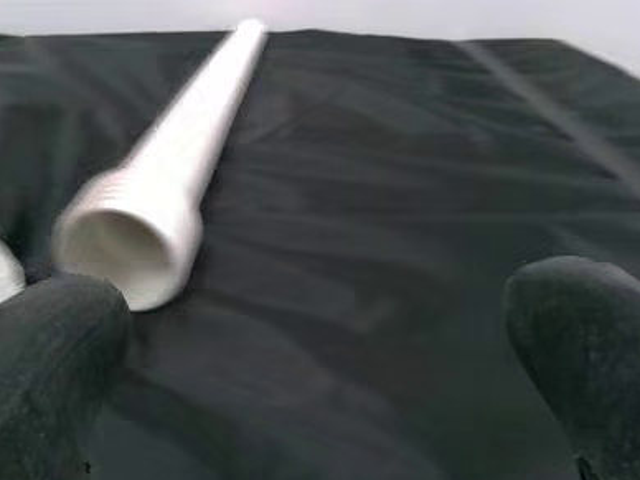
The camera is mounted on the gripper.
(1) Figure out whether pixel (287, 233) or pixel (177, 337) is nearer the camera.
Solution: pixel (177, 337)
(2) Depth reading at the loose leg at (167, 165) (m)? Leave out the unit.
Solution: 0.285
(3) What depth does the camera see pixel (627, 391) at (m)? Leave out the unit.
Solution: 0.075
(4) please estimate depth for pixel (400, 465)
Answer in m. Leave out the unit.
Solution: 0.204
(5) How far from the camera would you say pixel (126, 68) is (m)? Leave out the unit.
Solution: 0.476
